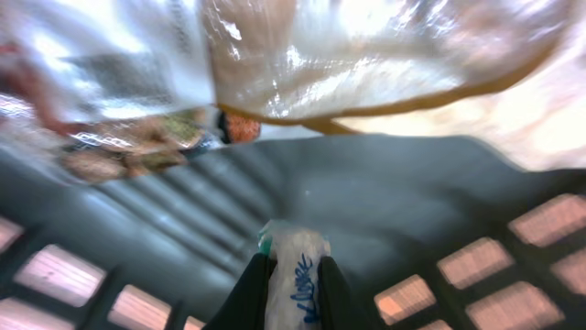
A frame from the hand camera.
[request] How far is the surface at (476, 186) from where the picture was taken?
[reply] Approx. 13.3 cm
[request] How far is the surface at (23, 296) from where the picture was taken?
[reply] Approx. 10.1 cm
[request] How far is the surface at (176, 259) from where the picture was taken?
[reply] Approx. 14.5 cm
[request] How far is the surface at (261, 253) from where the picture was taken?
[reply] Approx. 9.3 cm
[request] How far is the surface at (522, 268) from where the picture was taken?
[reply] Approx. 11.8 cm
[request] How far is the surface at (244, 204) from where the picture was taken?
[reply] Approx. 13.7 cm
